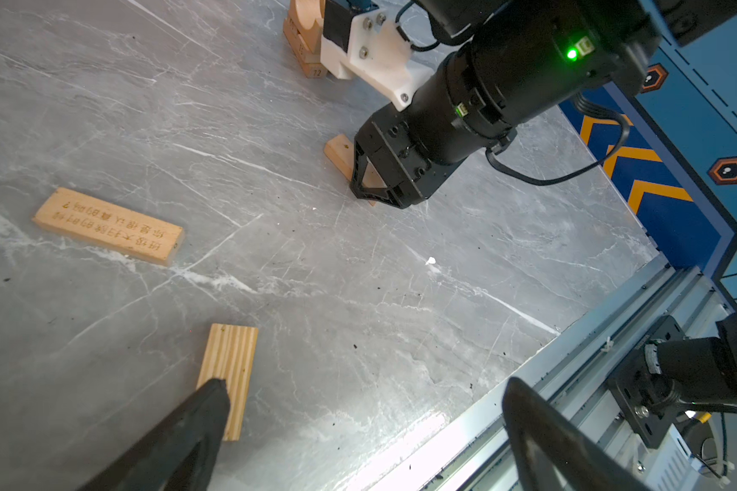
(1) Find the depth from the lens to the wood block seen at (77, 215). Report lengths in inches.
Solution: 7.2 in.
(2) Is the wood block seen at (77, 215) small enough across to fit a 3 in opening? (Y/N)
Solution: Y.
